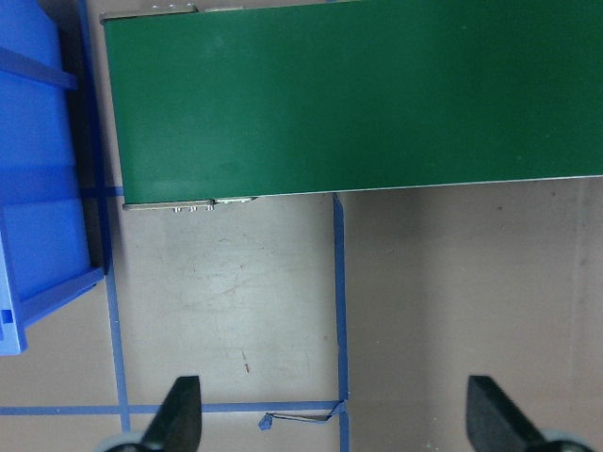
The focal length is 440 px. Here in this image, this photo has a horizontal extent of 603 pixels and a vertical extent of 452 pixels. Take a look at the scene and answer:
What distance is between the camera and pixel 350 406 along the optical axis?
47.0 cm

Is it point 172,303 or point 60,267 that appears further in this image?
point 172,303

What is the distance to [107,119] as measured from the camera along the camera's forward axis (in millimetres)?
432

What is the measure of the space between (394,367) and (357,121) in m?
0.262

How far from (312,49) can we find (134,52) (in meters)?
0.146

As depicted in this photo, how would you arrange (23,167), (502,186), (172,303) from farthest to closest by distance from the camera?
1. (172,303)
2. (502,186)
3. (23,167)

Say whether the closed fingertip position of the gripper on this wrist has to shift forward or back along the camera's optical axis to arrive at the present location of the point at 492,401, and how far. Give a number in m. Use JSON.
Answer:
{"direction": "back", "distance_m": 0.034}

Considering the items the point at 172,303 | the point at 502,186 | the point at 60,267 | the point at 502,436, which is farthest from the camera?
the point at 172,303

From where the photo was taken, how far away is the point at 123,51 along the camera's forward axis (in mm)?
357

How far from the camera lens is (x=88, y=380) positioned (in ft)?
1.556

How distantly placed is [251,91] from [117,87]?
4.38 inches

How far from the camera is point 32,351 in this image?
1.545 feet

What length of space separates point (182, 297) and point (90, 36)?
0.272 meters

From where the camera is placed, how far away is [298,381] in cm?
46.8

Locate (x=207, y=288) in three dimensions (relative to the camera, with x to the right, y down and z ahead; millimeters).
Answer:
(-100, 63, 456)

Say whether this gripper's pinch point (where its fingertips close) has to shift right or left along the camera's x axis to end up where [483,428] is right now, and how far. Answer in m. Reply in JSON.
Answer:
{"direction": "right", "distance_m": 0.042}

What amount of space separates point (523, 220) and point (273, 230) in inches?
9.85

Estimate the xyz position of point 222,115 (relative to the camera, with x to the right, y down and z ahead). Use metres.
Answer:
(-0.068, -0.094, 0.364)

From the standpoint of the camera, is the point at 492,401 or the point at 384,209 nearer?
the point at 492,401

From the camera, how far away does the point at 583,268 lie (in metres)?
0.442

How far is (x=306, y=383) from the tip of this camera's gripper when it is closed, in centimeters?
32.7

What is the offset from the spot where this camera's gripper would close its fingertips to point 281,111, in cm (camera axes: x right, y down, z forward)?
(-3.1, -15.4, 20.2)

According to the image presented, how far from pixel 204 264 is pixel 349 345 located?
173mm

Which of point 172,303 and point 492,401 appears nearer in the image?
point 492,401

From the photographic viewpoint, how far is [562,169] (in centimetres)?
36.1

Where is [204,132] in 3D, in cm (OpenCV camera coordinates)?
(-8.3, -8.0, 36.6)

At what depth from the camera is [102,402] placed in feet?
1.567
